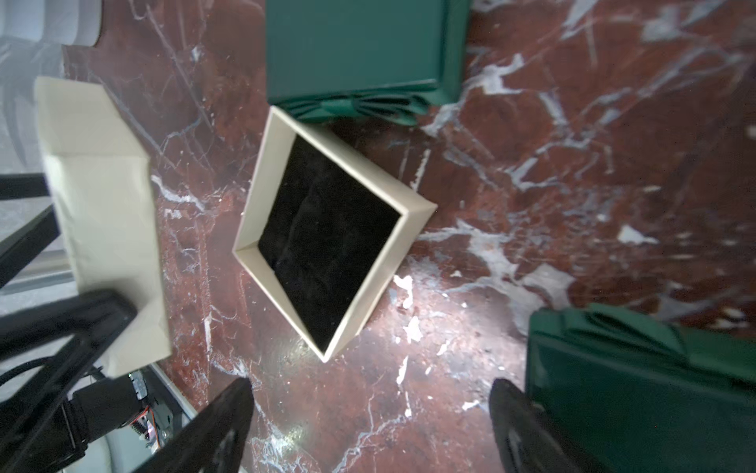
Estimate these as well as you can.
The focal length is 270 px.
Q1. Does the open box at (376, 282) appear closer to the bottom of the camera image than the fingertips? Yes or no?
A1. No.

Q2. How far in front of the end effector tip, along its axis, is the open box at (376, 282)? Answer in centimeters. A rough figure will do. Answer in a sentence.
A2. Counting only the direction the gripper points, the open box at (376, 282) is ahead of the jaw tips by 4 centimeters.

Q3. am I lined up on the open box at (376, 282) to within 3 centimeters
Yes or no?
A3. Yes.

